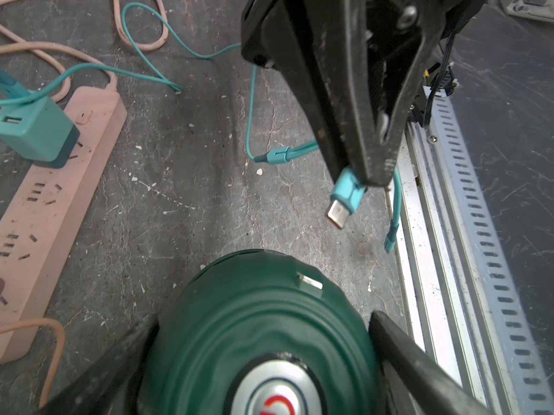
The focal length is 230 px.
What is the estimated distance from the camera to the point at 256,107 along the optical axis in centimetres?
29.2

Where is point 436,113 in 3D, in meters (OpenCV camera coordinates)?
(0.230, -0.128, 0.347)

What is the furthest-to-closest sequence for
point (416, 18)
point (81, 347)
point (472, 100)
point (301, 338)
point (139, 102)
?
point (472, 100)
point (139, 102)
point (81, 347)
point (416, 18)
point (301, 338)

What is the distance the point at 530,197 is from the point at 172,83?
0.48m

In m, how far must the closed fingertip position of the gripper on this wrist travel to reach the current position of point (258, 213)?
0.15

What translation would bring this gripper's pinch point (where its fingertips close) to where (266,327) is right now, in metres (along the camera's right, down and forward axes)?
(0.002, -0.014, -0.028)

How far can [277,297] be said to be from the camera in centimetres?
7.4

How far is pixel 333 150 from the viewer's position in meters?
0.09

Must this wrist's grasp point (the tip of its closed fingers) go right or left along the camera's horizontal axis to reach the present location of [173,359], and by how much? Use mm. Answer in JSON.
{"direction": "left", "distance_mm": 24}

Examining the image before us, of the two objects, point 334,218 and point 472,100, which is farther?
point 472,100

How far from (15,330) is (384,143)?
0.811ft

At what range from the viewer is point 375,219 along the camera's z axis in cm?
26.6

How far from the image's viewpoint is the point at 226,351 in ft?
0.22

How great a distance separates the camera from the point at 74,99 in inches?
8.54

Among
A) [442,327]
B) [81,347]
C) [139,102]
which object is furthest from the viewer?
[139,102]

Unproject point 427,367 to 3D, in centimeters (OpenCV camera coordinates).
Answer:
(4.4, 4.4, 7.3)

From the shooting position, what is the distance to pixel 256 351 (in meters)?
0.07

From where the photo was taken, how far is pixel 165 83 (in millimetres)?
278

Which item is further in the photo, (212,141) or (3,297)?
(212,141)

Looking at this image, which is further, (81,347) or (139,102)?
(139,102)

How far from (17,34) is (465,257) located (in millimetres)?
589

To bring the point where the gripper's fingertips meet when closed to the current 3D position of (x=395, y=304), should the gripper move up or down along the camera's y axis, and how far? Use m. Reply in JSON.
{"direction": "down", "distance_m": 0.040}

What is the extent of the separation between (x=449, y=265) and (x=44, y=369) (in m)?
0.37

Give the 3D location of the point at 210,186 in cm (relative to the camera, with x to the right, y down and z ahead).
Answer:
(-7.1, -2.2, 24.2)

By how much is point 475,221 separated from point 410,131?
0.430ft

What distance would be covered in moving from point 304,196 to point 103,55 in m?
0.30

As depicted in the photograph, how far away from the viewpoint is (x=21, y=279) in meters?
0.16
